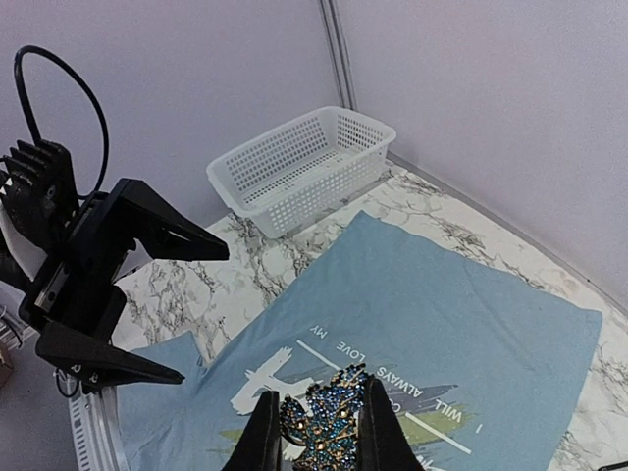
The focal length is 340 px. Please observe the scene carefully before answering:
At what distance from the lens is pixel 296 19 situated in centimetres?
65.5

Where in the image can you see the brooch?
(329,424)

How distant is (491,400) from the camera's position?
34.4cm

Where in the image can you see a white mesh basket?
[304,167]

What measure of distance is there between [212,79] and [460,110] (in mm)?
491

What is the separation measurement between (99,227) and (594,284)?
2.096 ft

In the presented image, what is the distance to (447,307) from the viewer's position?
1.496 ft

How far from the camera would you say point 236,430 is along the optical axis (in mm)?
397

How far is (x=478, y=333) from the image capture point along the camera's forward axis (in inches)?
16.35

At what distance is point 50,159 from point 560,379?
547 mm

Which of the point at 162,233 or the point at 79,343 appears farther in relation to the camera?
the point at 162,233

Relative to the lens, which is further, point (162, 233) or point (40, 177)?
point (162, 233)

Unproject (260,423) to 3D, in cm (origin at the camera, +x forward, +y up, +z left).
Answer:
(7.3, -4.7, 1.1)

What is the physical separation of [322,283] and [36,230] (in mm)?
449

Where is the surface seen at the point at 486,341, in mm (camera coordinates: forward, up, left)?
(402, -149, -247)

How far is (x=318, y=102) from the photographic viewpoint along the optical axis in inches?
31.74

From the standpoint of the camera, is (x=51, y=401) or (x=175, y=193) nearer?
(x=51, y=401)

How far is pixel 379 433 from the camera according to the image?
66 mm

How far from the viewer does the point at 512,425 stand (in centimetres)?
31.2
